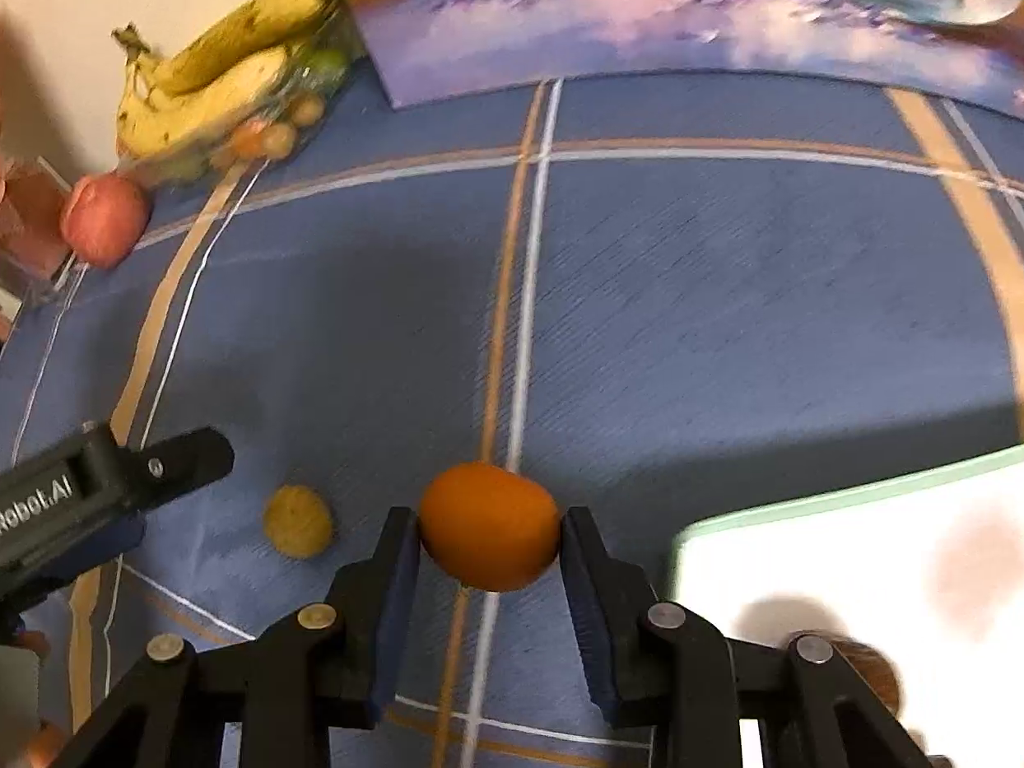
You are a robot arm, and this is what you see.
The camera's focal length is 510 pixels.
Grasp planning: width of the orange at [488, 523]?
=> 34 mm
